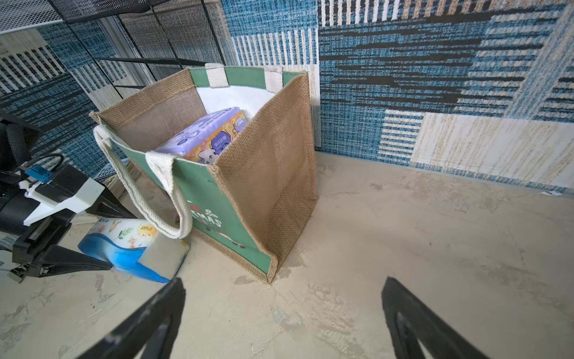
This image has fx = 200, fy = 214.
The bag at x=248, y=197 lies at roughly 23 centimeters from the camera.
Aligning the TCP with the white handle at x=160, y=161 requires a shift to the left.
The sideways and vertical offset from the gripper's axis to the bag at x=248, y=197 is 4 centimeters to the left and 3 centimeters down.
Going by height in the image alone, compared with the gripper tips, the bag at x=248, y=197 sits higher.
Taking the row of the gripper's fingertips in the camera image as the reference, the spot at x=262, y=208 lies above it.
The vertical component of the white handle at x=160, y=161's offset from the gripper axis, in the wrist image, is 2 centimeters up.
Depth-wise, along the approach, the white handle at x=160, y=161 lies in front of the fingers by 11 centimeters.
